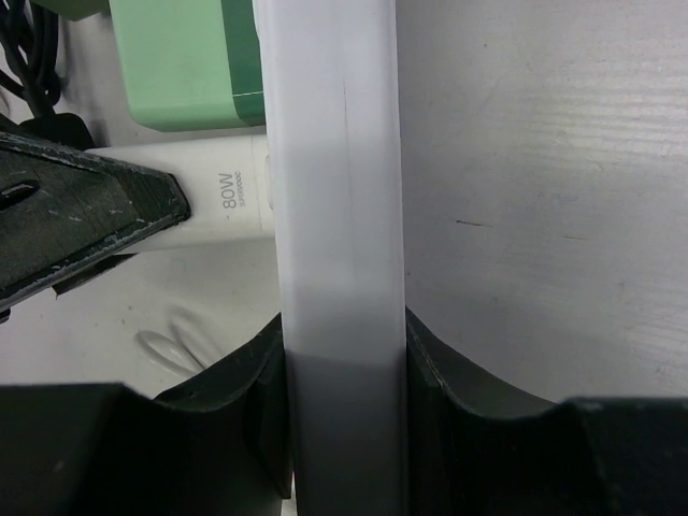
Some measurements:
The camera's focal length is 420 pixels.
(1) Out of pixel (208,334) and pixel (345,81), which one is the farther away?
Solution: pixel (208,334)
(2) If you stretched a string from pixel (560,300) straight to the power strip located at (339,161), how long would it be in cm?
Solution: around 9.4 centimeters
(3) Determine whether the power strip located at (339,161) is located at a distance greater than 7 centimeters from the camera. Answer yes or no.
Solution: yes
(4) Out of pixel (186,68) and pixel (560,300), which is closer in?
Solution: pixel (186,68)
